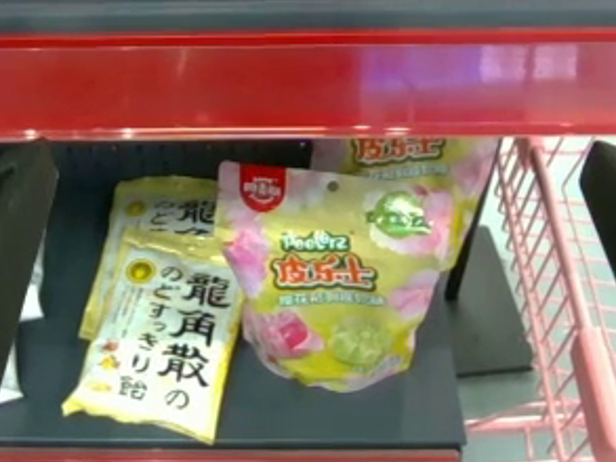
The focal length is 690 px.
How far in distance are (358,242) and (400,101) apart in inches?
9.75

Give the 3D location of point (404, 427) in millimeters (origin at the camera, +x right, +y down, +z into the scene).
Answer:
(77, 161, 585)

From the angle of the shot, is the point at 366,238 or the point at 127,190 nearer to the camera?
the point at 366,238

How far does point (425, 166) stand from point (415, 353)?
21.0cm

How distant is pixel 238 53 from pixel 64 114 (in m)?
0.070

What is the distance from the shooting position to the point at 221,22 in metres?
0.241

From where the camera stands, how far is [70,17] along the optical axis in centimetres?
23.9

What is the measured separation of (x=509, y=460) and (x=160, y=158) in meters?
0.705

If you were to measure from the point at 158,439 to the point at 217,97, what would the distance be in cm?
39.5

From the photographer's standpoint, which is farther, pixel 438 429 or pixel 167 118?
pixel 438 429

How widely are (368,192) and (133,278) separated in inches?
10.05

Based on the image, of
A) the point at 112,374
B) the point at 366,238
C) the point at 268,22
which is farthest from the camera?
the point at 112,374

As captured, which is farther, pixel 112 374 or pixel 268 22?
pixel 112 374

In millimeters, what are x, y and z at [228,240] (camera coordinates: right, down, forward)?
(-62, 7, 519)

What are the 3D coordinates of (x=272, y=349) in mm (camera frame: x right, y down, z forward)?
(-32, 98, 579)

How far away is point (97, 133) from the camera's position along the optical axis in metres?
0.256

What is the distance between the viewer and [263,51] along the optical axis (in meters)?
0.244

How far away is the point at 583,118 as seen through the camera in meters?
0.265

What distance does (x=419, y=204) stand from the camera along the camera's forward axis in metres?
0.485

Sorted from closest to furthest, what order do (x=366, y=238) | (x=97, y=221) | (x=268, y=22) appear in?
(x=268, y=22)
(x=366, y=238)
(x=97, y=221)

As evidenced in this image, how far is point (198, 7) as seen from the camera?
9.52 inches

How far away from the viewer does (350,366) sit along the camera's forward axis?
57.7 centimetres

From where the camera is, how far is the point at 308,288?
1.736ft
